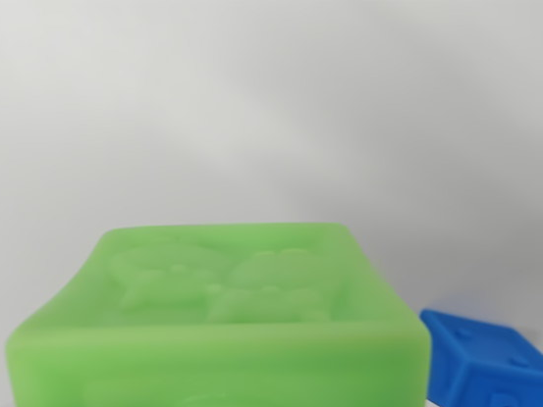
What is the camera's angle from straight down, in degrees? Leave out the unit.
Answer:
13
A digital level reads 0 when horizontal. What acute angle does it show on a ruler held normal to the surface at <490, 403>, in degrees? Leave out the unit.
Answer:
86
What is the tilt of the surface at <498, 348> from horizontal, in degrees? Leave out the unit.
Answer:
90
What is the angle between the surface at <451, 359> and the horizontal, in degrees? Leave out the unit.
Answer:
90
